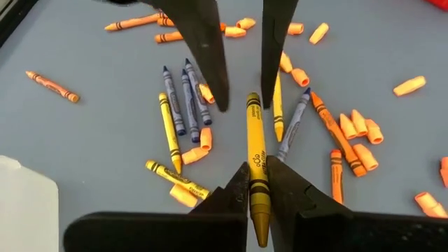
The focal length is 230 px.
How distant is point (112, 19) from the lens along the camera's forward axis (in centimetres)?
31.8

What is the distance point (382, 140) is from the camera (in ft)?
0.687

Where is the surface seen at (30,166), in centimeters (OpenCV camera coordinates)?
(-20.6, 4.0, 23.6)

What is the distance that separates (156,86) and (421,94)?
0.280 meters

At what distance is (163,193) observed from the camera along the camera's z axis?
21.1 cm

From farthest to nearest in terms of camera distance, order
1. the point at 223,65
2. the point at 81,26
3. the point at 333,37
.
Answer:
the point at 81,26 → the point at 333,37 → the point at 223,65

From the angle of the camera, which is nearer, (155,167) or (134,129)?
(155,167)

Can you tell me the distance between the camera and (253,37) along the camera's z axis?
277mm

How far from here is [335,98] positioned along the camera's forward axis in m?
0.232

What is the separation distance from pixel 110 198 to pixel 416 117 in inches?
11.87

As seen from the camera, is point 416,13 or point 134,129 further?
point 416,13

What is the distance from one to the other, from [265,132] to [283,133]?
0.017 meters

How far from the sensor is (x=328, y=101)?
231mm

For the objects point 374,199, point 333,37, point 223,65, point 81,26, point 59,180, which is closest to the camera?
point 223,65

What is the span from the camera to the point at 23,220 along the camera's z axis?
0.174 metres

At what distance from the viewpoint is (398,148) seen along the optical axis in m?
0.205

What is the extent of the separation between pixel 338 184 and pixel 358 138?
0.173 feet

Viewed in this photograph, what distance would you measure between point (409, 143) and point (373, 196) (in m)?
0.063

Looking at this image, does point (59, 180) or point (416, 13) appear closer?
point (59, 180)

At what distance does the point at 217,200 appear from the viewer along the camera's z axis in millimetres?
63

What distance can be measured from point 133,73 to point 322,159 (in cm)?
23.2

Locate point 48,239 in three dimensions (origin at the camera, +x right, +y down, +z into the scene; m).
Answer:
(-0.151, 0.094, 0.190)

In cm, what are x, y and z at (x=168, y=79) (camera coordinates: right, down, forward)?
(-6.5, -5.5, 25.6)
